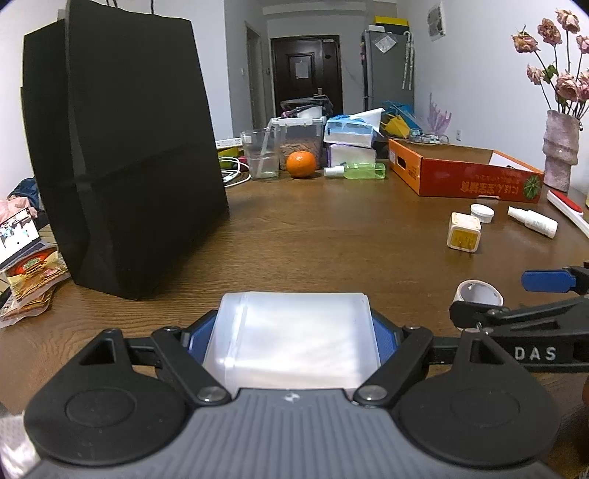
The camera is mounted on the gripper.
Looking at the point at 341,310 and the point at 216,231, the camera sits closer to the point at 341,310.
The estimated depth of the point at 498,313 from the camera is 117 mm.
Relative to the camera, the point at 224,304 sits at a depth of 139 mm.
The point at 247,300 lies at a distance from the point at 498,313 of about 139 mm.
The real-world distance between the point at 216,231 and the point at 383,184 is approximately 328 mm.
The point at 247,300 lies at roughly 141 mm from the camera.
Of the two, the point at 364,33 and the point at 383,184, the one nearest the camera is the point at 383,184.
